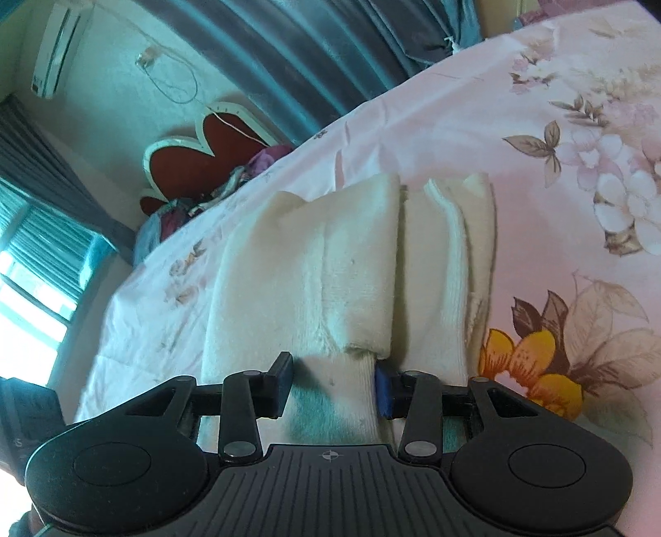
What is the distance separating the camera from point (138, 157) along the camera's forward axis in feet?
6.020

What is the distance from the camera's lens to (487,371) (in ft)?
0.431

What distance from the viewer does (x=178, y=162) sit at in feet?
5.911

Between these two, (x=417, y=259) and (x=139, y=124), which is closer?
(x=417, y=259)

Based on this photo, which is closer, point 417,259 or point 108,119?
point 417,259

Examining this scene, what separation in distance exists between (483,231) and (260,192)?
1.209 feet

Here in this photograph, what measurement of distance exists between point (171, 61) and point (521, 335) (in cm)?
197.1

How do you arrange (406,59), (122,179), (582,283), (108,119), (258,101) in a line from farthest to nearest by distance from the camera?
(122,179) > (108,119) > (258,101) > (406,59) > (582,283)

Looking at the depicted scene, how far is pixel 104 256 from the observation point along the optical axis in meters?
2.042

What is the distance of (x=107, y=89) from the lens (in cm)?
134.7

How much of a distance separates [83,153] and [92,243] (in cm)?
82.1

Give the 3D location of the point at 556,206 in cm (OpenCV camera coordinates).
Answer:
(13.5, -4.8, 14.4)

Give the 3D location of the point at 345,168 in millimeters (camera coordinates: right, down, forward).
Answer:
(16, -128, 321)

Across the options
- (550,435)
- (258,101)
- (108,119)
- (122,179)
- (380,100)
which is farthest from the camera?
(122,179)

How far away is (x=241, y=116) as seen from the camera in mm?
1500

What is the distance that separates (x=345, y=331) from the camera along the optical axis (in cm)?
14.2

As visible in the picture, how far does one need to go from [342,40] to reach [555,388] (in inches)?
59.21

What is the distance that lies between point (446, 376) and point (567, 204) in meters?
0.129

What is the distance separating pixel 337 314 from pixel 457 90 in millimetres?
281

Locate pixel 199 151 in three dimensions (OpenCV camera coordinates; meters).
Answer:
(-0.845, -0.861, 1.719)

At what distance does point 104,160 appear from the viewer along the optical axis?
1.871 m

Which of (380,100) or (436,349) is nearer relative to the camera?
(436,349)

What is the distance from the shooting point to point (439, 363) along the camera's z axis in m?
0.122
